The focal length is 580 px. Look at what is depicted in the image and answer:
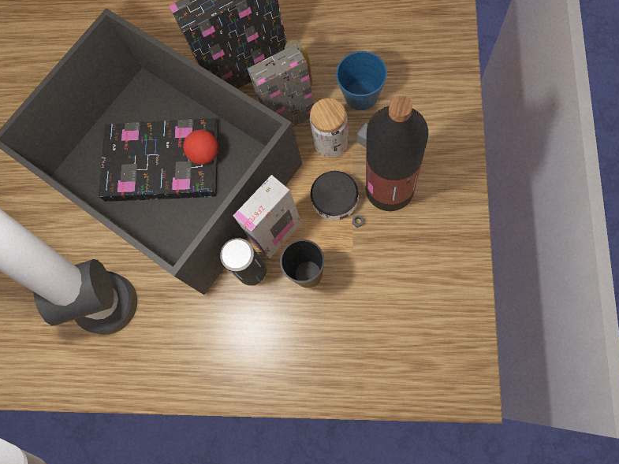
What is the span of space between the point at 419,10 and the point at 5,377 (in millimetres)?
1030

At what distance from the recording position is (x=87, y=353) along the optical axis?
1010 millimetres

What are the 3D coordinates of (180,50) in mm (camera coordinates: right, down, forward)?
(-259, -366, 1161)

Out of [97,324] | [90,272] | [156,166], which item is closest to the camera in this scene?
[90,272]

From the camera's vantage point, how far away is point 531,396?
3.903 ft

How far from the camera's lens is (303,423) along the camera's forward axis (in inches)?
62.46

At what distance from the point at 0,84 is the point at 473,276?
1006 mm

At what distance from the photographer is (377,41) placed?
1.127m

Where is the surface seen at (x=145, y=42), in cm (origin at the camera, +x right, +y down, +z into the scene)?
(-28.3, -32.7, 99.4)

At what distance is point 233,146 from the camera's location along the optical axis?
1090 mm

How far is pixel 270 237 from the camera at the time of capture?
0.950m

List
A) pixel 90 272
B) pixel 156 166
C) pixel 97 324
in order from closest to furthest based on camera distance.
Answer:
1. pixel 90 272
2. pixel 97 324
3. pixel 156 166

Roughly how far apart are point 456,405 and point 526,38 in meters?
0.782

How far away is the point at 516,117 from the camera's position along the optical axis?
1296 millimetres

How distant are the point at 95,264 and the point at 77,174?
0.273 metres

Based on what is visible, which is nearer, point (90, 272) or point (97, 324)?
point (90, 272)

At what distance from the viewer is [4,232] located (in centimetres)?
70.2

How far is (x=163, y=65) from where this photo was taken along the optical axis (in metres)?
1.046

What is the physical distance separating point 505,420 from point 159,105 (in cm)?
118.8

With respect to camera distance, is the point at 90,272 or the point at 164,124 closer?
the point at 90,272

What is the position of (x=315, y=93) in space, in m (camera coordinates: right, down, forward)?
(0.011, -0.267, 1.109)

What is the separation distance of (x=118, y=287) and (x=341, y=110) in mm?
490
